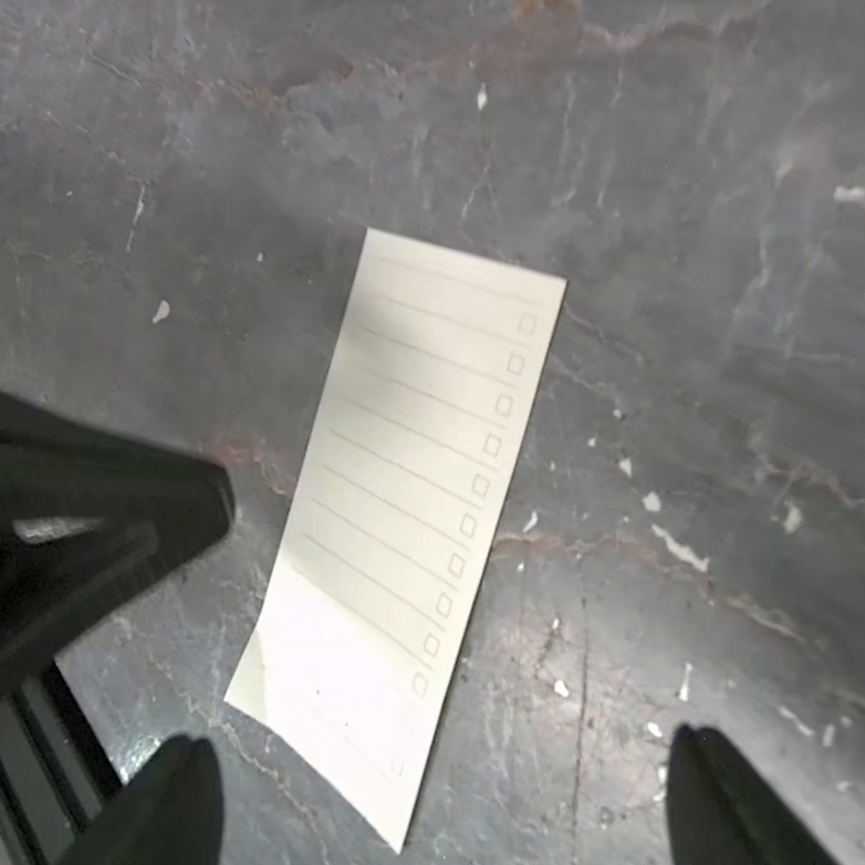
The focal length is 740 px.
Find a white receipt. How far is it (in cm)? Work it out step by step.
Position in the image: (445, 335)
Edges: (315, 768), (467, 255)
Size in pixels = √((467 - 315)² + (768 - 255)²) = 535 px
Physical size ≈ 13.8 cm
Distance = focal length × physical size / size in pixels = 740 × 13.8 / 535 = 19.1 cm
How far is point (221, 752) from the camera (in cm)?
22.9
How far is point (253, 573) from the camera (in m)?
0.231
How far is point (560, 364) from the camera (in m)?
0.179
